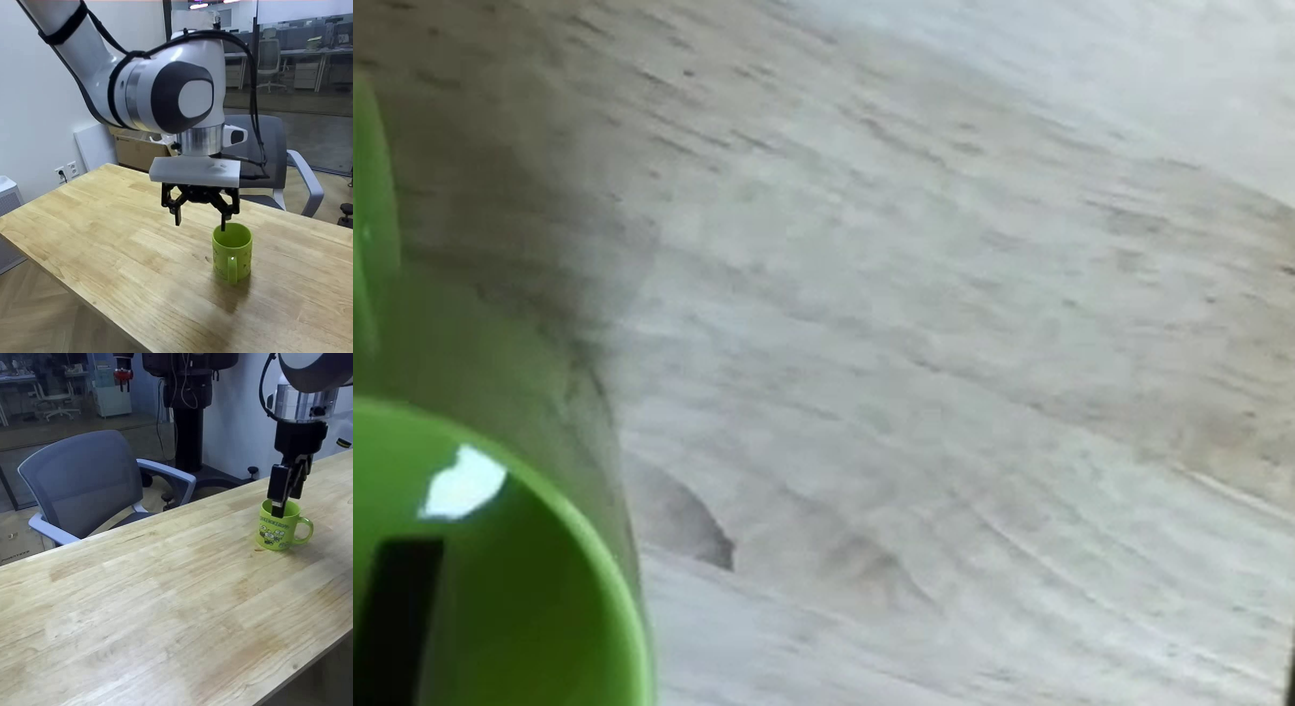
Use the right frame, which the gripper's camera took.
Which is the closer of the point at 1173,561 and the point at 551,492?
the point at 551,492

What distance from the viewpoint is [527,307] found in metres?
0.28

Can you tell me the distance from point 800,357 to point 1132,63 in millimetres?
78

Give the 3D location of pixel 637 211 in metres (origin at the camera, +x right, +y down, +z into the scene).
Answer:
(-0.034, -0.026, 0.283)

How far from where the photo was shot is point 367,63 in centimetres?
26.8

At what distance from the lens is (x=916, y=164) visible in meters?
0.29

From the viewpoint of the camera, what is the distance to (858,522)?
0.30 m

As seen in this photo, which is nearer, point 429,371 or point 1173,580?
point 429,371

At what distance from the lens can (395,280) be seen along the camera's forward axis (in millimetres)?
241

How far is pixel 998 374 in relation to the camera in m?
0.30

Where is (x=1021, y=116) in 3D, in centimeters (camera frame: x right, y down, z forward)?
(3.4, -4.2, 29.1)

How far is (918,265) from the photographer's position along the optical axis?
0.29 m

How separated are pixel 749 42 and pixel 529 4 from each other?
0.127ft

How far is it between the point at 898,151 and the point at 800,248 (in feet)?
0.08

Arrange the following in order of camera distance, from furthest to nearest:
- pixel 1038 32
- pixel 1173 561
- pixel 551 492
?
pixel 1173 561, pixel 1038 32, pixel 551 492

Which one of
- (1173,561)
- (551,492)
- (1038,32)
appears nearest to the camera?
(551,492)

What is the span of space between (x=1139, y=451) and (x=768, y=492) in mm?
71

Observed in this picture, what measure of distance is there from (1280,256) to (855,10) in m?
0.09

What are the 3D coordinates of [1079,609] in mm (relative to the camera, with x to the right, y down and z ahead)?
(49, 51, 318)

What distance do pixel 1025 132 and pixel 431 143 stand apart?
10.6 centimetres

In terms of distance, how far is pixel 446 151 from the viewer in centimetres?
27.4

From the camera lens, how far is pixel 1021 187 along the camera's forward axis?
29.4 centimetres
